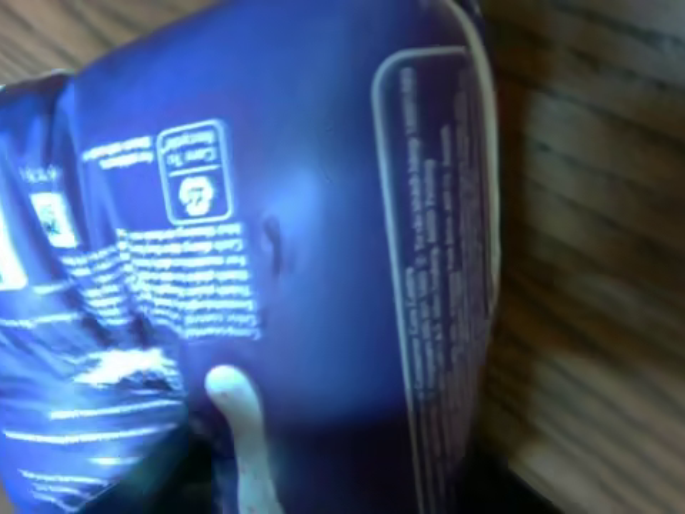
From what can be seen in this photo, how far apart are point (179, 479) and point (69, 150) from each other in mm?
54

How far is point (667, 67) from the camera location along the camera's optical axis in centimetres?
8.1

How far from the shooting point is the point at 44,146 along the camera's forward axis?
73 millimetres

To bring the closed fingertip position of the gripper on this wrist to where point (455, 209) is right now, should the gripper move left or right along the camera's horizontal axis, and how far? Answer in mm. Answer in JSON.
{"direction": "right", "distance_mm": 20}

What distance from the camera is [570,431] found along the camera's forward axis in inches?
4.31

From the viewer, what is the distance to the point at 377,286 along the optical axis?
64 mm

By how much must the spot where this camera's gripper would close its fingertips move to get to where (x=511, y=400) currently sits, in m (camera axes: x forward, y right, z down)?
(0.018, 0.045, 0.000)

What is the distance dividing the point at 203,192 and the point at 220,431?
39 mm

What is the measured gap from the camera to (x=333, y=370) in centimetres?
6.6

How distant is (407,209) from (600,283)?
0.057 m

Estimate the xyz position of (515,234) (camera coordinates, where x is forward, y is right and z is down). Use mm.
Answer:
(100, 37, -5)

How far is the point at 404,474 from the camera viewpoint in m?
0.071

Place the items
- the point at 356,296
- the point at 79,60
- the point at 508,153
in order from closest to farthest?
the point at 356,296 < the point at 508,153 < the point at 79,60

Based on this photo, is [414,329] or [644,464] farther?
[644,464]

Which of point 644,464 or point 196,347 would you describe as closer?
point 196,347

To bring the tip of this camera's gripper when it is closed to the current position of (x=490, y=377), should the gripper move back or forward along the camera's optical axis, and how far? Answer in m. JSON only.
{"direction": "forward", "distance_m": 0.018}

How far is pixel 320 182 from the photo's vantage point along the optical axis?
6.1 centimetres

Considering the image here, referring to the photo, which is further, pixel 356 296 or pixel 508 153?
pixel 508 153

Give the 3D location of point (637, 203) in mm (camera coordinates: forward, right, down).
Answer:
(89, 56, -10)

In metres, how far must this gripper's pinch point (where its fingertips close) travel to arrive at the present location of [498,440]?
0.051

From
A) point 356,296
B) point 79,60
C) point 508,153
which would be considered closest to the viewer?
point 356,296

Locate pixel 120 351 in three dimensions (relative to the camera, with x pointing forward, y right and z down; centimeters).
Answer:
(8.1, -4.0, 1.7)

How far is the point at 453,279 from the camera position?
0.218 feet

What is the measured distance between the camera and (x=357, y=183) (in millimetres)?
60

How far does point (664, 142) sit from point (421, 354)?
0.198 feet

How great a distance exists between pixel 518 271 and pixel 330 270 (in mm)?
56

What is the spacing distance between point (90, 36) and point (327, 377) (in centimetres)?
12.4
